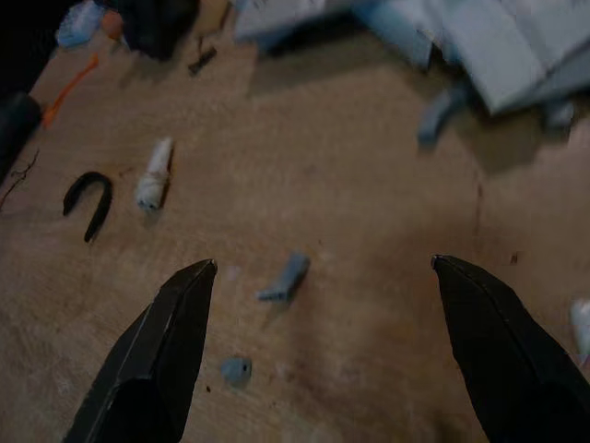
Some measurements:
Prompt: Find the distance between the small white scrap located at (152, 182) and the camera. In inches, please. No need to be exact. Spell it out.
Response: twelve inches

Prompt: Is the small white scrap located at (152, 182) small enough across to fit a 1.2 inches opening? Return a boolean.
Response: true

